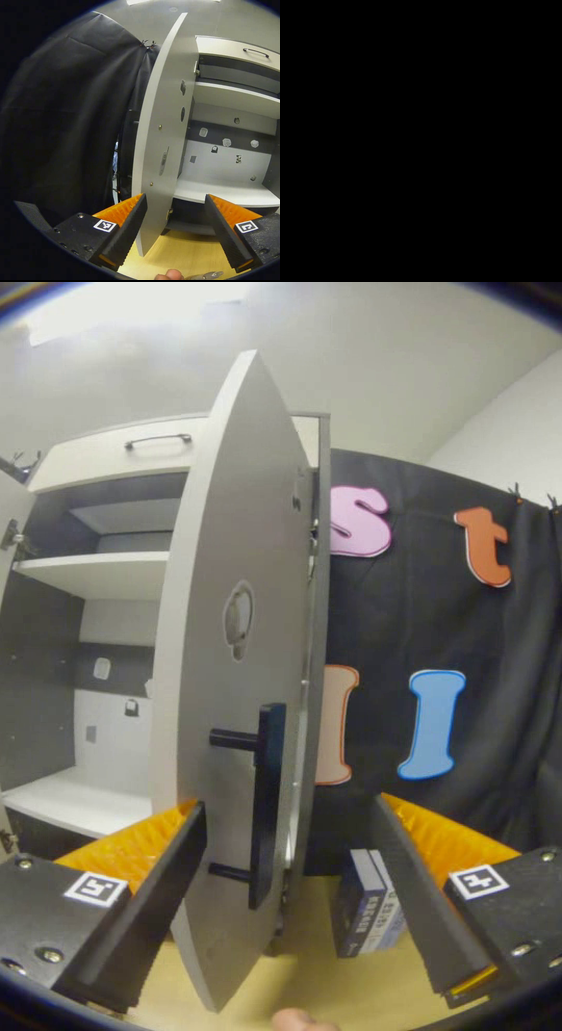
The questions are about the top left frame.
farther of the white cabinet at pixel [237, 101] and the spot at pixel [89, 151] = The spot at pixel [89, 151].
distance camera to the spot at pixel [135, 96] = 91cm.
the spot at pixel [159, 159] / the white cabinet at pixel [237, 101] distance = 46cm.
lens-to-spot at pixel [155, 207] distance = 23cm.
the spot at pixel [133, 101] depth (from camera) = 91cm.
the spot at pixel [78, 147] camera depth = 66cm.
larger camera distance the spot at pixel [236, 111] or the spot at pixel [159, 159] = The spot at pixel [236, 111].
measured distance the spot at pixel [135, 96] to the spot at pixel [133, 101] = 5cm.
